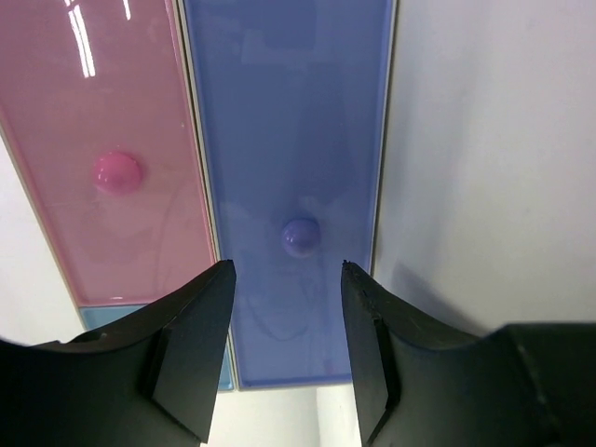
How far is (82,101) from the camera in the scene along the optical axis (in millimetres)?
143

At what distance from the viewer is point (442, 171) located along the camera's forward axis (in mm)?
99

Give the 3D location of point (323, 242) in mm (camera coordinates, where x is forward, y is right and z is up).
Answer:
(177, 11, -9)

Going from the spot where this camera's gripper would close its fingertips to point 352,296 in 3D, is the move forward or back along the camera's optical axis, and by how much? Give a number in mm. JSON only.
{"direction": "back", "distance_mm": 36}

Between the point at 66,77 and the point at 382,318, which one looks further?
the point at 66,77

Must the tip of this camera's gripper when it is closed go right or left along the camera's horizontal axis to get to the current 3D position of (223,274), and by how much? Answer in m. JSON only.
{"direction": "left", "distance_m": 0.021}

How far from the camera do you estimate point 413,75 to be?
0.115m

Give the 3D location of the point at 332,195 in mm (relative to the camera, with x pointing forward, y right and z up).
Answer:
(164, 14, 13)

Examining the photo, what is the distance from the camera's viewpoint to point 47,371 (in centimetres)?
4.5

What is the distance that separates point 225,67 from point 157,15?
0.028m

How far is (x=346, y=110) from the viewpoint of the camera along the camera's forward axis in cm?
14.6

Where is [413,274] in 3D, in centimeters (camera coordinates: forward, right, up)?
(12.5, 3.9, -1.7)

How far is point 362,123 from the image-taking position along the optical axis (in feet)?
0.487

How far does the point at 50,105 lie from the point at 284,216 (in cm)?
10.5

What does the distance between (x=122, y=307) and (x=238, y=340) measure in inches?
2.55

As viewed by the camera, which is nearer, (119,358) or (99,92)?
(119,358)

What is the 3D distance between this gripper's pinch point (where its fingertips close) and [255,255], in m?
0.034

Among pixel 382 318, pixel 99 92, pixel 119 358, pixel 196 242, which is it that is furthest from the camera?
pixel 196 242

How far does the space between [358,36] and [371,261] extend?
3.96 inches

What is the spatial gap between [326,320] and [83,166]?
0.141 m

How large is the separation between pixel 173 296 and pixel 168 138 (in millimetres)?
76

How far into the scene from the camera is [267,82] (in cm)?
13.9

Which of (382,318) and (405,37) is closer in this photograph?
(382,318)

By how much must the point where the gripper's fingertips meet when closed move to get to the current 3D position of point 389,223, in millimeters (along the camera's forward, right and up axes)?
(1, 43, 19)

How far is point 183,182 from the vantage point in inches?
6.32

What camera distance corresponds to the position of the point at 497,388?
0.037 m

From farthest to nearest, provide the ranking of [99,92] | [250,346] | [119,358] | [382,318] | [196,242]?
1. [250,346]
2. [196,242]
3. [99,92]
4. [382,318]
5. [119,358]
